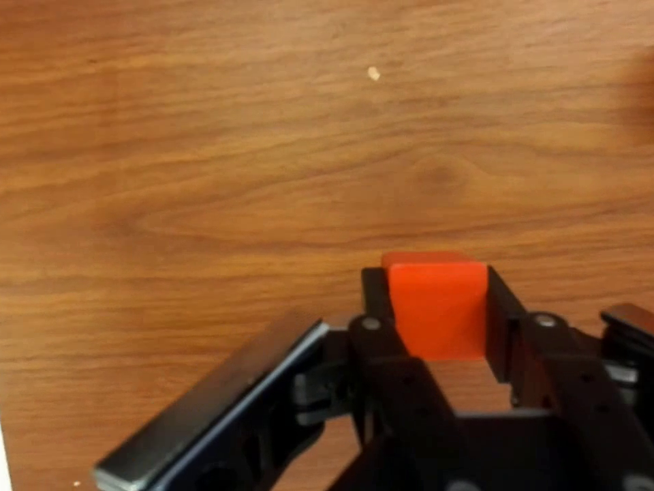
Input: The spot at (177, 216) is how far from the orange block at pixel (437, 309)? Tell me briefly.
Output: That's roughly 12.5 centimetres.
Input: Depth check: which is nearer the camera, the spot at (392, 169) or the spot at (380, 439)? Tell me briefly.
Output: The spot at (380, 439).
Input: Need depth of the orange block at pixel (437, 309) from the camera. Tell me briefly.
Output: About 15.1 centimetres from the camera.
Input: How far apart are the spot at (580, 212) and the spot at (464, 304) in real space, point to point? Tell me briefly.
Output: Around 8.5 centimetres, point to point.
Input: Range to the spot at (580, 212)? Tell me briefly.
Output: Depth: 19.9 centimetres.
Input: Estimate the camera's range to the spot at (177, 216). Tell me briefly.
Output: I'd say 22.0 centimetres.
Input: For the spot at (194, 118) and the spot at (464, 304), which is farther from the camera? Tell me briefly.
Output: the spot at (194, 118)
